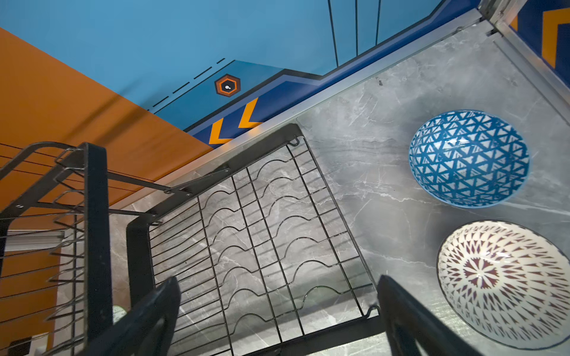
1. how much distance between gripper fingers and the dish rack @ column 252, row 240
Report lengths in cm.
The gap is 29.0 cm.
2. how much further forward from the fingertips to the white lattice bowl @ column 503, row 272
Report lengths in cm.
10.1 cm.
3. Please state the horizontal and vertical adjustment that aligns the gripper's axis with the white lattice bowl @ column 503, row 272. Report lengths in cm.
Move 27.6 cm to the right and 12.3 cm down.
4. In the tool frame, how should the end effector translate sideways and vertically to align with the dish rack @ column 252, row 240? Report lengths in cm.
The in-plane displacement from the gripper axis to the dish rack @ column 252, row 240 amounts to 4.5 cm to the left and 18.6 cm down.
